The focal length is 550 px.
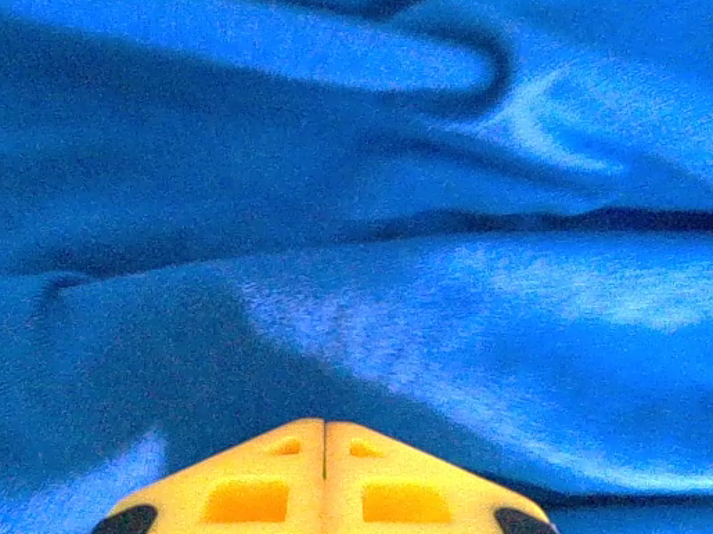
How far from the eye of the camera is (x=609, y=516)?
0.403ft

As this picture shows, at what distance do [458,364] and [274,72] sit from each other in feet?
0.225

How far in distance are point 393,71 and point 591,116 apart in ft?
0.140

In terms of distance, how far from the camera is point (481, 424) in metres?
0.111

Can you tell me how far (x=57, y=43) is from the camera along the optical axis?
10.0 cm

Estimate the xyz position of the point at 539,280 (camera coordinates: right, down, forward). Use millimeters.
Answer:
(38, 3, 115)

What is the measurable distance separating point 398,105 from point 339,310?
4.5 centimetres

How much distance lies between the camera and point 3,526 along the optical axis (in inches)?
3.40

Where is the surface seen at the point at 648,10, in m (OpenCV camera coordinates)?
(0.063, -0.055, 0.119)

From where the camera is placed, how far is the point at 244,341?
101 millimetres

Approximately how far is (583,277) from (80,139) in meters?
0.107

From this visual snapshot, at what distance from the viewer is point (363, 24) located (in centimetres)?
10.3

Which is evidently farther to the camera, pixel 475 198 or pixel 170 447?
pixel 475 198

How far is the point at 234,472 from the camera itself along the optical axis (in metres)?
0.073

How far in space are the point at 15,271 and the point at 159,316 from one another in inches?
1.18

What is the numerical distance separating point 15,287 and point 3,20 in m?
0.050

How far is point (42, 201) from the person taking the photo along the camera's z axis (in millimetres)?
101

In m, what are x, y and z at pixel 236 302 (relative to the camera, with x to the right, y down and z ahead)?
(-0.022, 0.007, 0.100)

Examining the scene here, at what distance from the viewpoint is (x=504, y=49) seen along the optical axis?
105mm

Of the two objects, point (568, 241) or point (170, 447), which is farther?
point (568, 241)
